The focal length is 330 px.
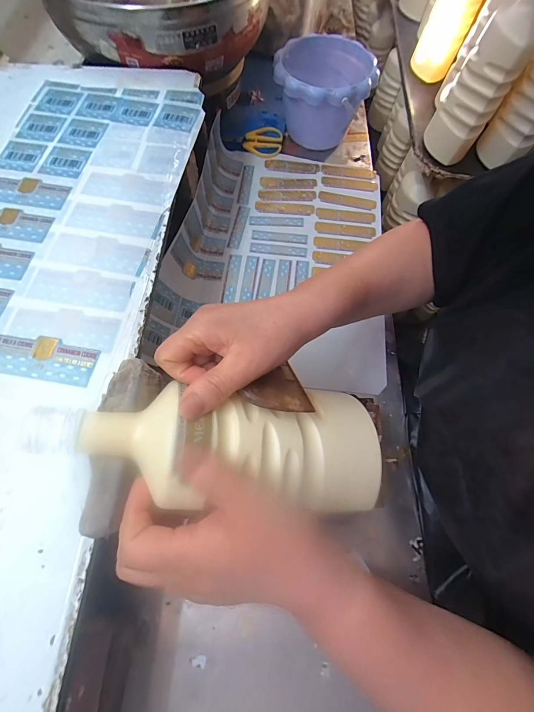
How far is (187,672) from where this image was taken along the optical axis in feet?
1.058

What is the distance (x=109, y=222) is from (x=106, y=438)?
0.223m

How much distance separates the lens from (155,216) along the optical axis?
13.32 inches

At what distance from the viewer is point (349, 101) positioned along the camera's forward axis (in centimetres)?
44.5

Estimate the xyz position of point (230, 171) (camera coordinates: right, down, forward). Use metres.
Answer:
(-0.059, -0.308, 0.530)

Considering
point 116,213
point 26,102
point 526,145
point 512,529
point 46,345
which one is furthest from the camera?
point 526,145

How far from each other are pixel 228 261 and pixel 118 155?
0.179m

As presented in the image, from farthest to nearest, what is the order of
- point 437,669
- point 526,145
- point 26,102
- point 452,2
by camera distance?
point 452,2 > point 526,145 > point 26,102 > point 437,669

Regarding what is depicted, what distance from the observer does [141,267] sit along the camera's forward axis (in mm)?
319

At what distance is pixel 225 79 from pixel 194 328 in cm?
48.2

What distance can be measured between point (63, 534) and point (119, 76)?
20.54 inches

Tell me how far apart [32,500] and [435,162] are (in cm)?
67.1

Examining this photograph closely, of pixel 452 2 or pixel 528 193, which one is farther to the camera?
pixel 452 2

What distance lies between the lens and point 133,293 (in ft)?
1.017

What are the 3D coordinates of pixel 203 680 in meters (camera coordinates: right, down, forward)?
(-0.055, 0.287, 0.320)

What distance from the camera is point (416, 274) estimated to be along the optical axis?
312 mm

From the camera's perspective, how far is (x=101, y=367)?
288mm

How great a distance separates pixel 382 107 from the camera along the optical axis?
0.883 m

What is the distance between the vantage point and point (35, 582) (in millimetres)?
243

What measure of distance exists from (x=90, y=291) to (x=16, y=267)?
82 mm

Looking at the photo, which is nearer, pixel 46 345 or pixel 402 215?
pixel 46 345

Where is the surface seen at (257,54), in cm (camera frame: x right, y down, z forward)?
(-2.0, -61.5, 63.0)

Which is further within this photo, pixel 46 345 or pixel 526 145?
pixel 526 145
